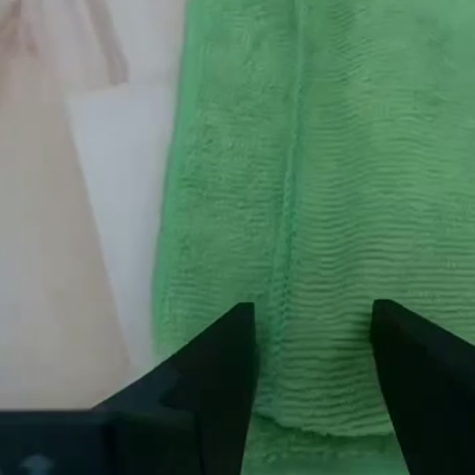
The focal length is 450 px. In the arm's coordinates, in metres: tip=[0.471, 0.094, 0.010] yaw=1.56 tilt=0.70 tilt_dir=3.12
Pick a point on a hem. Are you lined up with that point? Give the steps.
Hem: at (307, 404)
Spot straight below the gripper: (311, 322)
Error right in the picture ≈ -0.002 m
Error up in the picture ≈ -0.019 m
Picture right, in the arm's axes = (cos(yaw), sin(yaw)) = (cos(1.56), sin(1.56)) = (0.011, 1.000)
Picture up, in the arm's axes = (-sin(yaw), cos(yaw)) = (-1.000, 0.011)
Move = error right × picture right + error up × picture up = -0.002 × (0.011, 1.000) + (-0.019) × (-1.000, 0.011) = (0.019, -0.002) m
Target = tip + move = (0.471, 0.094) + (0.019, -0.002) = (0.490, 0.092) m
Distance to move = √(0.019² + (-0.002)²) = 0.019 m
Lined up (within 0.02 m)? 0.019 < 0.02, so yes
